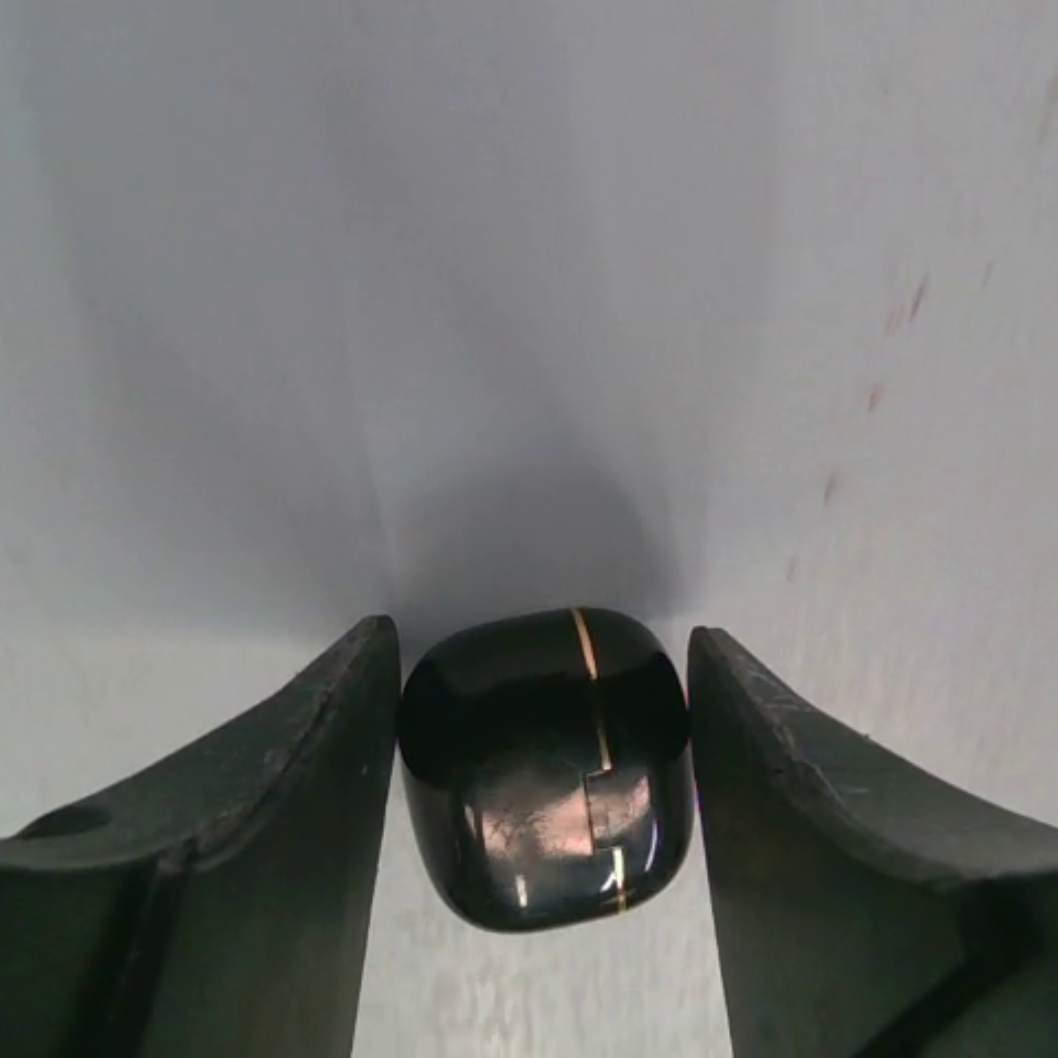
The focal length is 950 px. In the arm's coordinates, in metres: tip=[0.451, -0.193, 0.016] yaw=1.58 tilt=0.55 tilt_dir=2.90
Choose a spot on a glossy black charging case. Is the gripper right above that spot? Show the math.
Glossy black charging case: pixel (545, 761)
Spot straight below the gripper: (544, 643)
Error right in the image ~ -0.002 m
Error up in the image ~ -0.009 m
Image right, in the arm's axes = (cos(yaw), sin(yaw)) = (cos(1.58), sin(1.58)) = (-0.009, 1.000)
Image up, in the arm's axes = (-sin(yaw), cos(yaw)) = (-1.000, -0.009)
Move = error right * image right + error up * image up = -0.002 * (-0.009, 1.000) + (-0.009) * (-1.000, -0.009) = (0.009, -0.002) m
New position = tip + move = (0.451, -0.193) + (0.009, -0.002) = (0.460, -0.195) m
Distance to move = sqrt(0.009**2 + (-0.002)**2) = 0.009 m
Lined up (within 0.02 m)? 0.009 < 0.02, so yes
